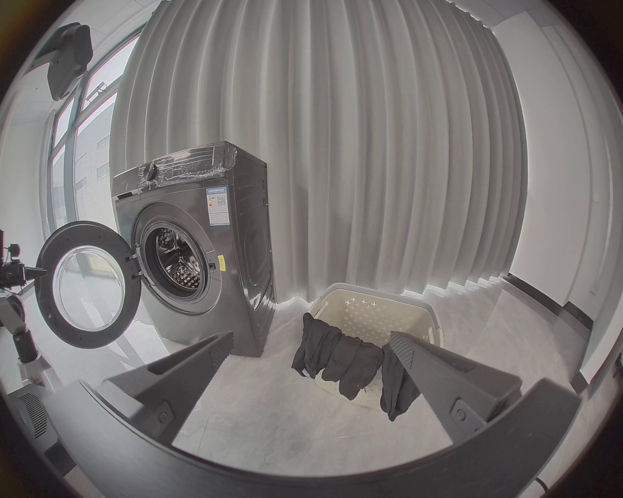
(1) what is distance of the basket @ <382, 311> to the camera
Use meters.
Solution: 0.578 meters
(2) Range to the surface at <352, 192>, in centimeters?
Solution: 83.3 centimeters
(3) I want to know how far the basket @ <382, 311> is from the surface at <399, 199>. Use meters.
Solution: 0.660 meters
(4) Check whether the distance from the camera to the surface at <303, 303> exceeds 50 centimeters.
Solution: yes
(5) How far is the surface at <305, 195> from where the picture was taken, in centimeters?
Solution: 83.7 centimeters
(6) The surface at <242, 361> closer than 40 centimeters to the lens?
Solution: no
